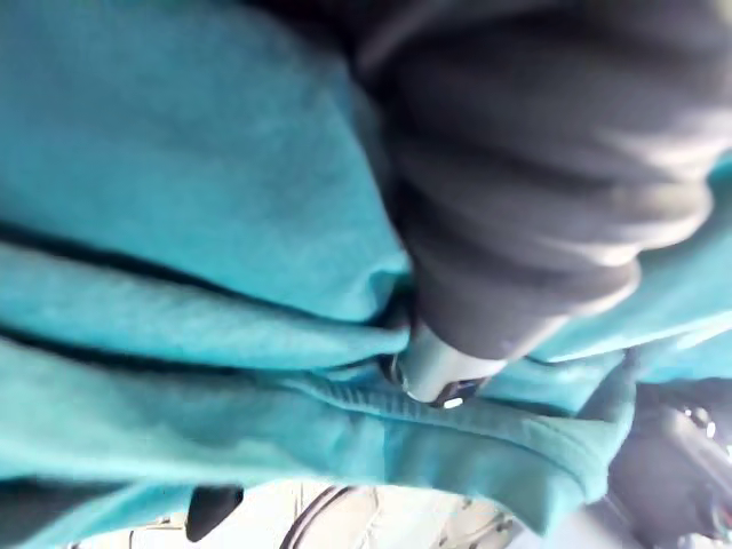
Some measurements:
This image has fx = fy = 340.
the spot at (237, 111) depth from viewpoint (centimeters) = 5.8
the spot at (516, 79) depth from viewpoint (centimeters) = 4.8
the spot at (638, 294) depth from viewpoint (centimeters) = 8.6
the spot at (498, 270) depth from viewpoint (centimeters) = 6.3
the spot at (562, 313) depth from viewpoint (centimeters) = 6.4
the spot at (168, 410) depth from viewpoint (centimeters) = 7.4
